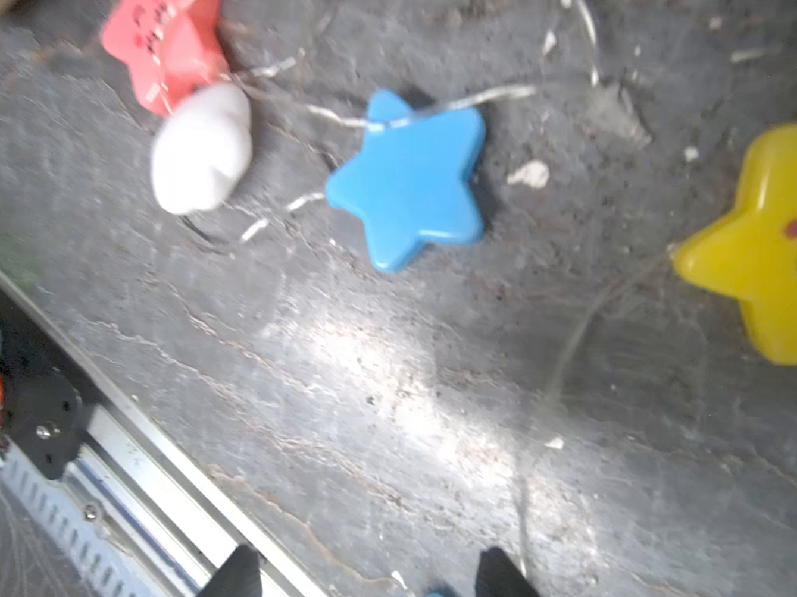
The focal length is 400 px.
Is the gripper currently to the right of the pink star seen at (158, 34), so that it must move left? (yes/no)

Yes

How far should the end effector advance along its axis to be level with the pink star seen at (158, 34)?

Roughly 0.136 m

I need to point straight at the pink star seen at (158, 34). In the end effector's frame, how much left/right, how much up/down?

0.090 m left and 0.118 m up

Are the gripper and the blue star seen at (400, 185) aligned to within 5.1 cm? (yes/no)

No

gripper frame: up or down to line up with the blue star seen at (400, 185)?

Up

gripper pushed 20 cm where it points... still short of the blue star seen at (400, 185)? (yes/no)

No

